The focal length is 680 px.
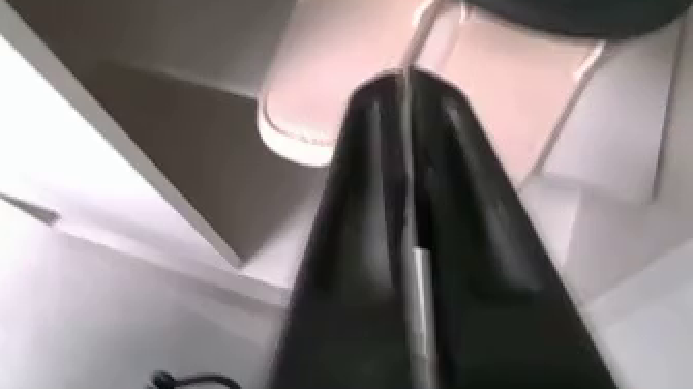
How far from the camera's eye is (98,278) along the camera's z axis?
0.766 meters

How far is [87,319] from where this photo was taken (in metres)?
0.758

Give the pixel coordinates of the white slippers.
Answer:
(329, 38)

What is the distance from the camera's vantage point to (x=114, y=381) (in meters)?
0.744

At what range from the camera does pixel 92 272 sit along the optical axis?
0.768 m

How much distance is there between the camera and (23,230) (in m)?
0.790
